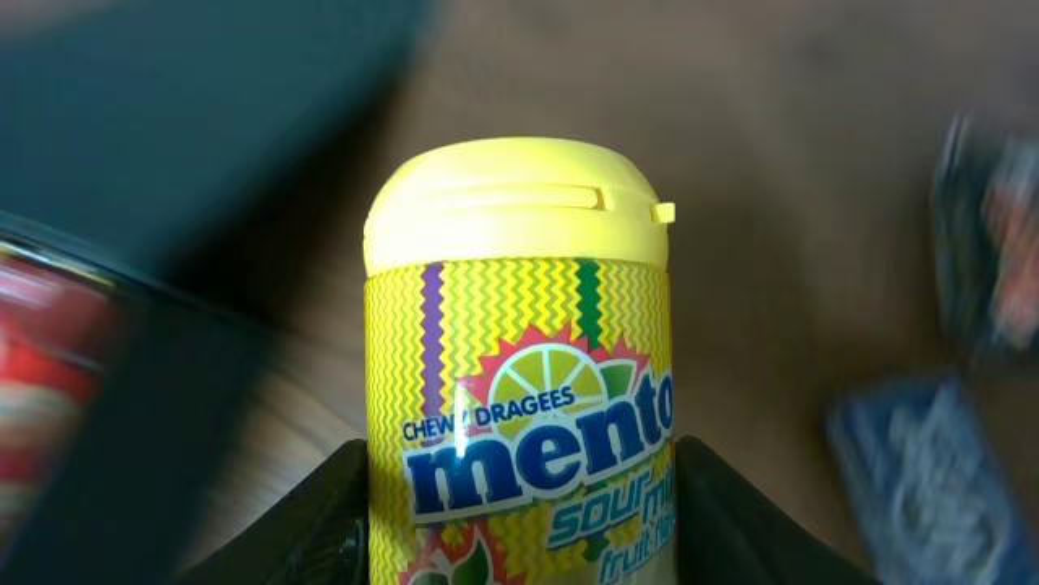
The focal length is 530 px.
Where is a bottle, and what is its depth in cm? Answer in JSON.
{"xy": [517, 294], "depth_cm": 7.4}
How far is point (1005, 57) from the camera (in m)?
0.23
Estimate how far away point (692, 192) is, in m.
0.23
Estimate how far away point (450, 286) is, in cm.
7.6
